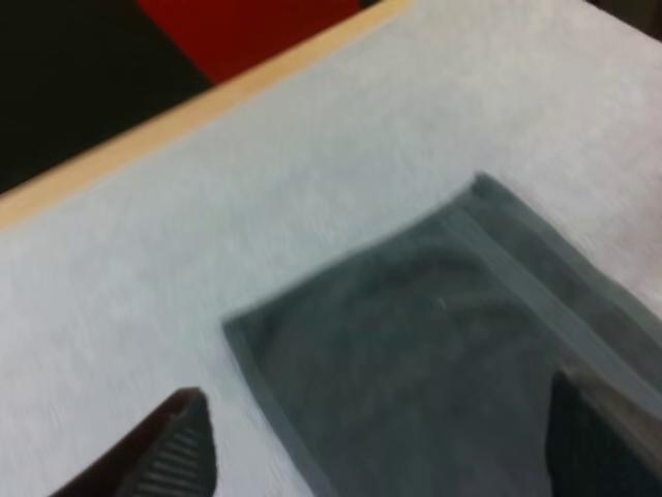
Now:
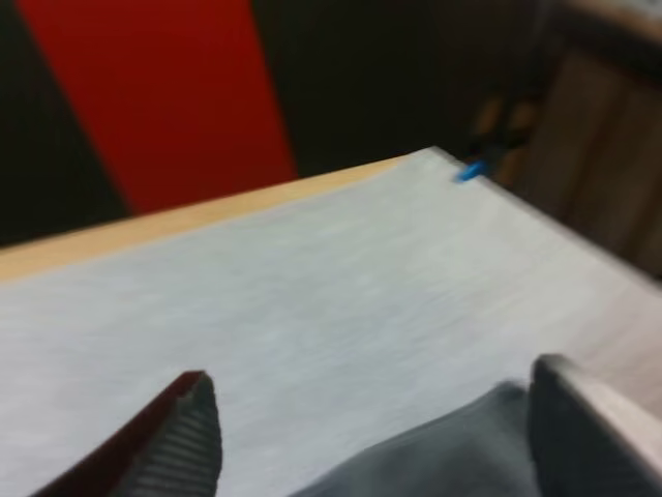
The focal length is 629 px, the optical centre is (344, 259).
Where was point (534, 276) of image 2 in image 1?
[566, 117]
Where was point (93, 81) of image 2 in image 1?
out of view
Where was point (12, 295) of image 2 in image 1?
[99, 214]
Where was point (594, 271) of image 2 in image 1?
[633, 99]
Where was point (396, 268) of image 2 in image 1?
[425, 132]
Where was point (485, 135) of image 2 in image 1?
out of view
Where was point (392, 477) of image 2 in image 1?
[415, 339]
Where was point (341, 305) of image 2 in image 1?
[372, 182]
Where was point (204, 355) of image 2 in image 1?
[256, 248]
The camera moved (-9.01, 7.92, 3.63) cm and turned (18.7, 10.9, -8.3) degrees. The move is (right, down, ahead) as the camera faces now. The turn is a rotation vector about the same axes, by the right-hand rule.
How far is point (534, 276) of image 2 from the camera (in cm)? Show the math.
Same point in image 1: (566, 117)
Lens distortion: small
With the camera's turn undone = (566, 117) rotated by (-18.7, -10.9, 8.3) degrees = (439, 350)
Parallax in x = 439 - 534 = -95 px
Pixels from centre = 439 - 344 = 95 px
Depth = (focal length * move right - pixels from centre * move ahead) / parallax = (629 * (-9.01) - 95 * 3.63) / (-95) = (-5667.29 - 344.85) / (-95) = -6012.14 / (-95) = 63.3 cm
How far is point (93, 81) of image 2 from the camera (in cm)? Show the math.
Same point in image 1: out of view, so can't triangulate
Depth by eye: about 87.8 cm
